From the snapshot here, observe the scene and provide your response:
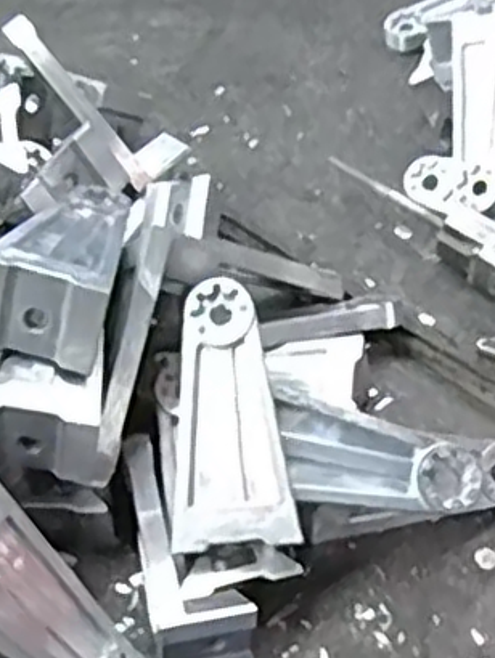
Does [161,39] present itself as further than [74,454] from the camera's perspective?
Yes

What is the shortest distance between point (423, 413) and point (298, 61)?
0.813 ft

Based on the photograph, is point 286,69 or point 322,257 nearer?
point 322,257

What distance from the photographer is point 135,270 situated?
0.359 m

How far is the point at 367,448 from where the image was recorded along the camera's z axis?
347mm

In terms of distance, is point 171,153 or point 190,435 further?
point 171,153

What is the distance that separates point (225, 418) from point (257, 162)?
200mm

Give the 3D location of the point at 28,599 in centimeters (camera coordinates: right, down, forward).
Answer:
(-7.1, 8.7, 31.4)

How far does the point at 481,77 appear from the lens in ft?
1.503

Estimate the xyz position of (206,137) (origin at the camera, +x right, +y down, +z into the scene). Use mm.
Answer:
(-21, -100, 516)

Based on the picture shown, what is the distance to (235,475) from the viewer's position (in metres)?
0.335

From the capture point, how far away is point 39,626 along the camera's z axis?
12.30 inches

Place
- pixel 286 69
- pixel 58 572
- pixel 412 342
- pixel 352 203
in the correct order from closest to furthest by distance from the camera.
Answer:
pixel 58 572, pixel 412 342, pixel 352 203, pixel 286 69

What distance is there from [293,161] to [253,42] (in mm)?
107

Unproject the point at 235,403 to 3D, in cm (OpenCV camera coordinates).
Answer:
(-0.4, 2.6, 34.3)

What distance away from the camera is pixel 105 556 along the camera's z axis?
0.369 metres

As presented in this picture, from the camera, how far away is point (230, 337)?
0.347 metres

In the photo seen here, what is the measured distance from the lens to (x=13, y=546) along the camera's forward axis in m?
0.318

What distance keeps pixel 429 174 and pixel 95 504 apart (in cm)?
24.0

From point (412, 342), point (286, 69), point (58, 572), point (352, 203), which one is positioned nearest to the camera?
point (58, 572)

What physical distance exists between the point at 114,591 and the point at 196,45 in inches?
13.11

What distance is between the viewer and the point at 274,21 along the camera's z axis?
23.17 inches

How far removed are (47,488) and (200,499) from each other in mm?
59
